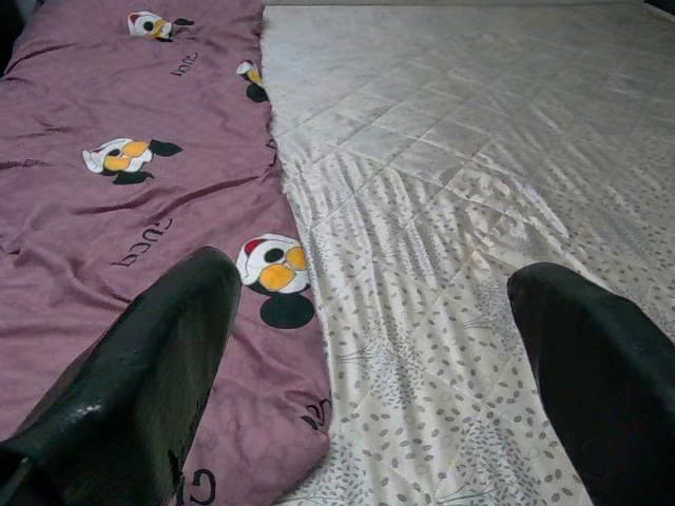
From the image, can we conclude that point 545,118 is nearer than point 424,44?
Yes

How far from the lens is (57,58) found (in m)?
0.835

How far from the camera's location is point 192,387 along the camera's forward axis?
0.077 m

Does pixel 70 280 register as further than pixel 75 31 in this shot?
No

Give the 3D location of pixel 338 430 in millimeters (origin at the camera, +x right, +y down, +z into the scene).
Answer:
(-1, 165, 389)

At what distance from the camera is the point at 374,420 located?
1.304 feet

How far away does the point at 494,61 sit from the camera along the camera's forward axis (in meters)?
1.001

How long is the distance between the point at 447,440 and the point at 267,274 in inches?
9.92

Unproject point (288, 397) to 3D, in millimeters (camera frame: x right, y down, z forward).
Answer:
(-44, 129, 374)

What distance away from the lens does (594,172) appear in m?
0.696

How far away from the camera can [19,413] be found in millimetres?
361

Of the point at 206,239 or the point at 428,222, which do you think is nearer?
the point at 206,239

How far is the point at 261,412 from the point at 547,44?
116.7 cm

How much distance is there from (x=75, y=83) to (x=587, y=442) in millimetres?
945

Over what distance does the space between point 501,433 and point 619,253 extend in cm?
32.3

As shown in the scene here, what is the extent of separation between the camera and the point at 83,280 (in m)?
0.461

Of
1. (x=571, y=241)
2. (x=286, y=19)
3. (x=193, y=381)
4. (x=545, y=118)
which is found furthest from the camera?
(x=286, y=19)

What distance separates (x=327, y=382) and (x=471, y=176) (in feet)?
1.376

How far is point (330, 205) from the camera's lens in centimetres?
61.0

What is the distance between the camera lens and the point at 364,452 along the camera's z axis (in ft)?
1.237

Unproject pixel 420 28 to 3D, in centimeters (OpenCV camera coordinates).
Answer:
(21.6, -58.5, 113.0)

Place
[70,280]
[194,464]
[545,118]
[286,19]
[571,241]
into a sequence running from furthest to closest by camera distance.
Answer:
[286,19]
[545,118]
[571,241]
[70,280]
[194,464]

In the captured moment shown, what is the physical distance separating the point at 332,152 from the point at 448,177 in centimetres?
19.1
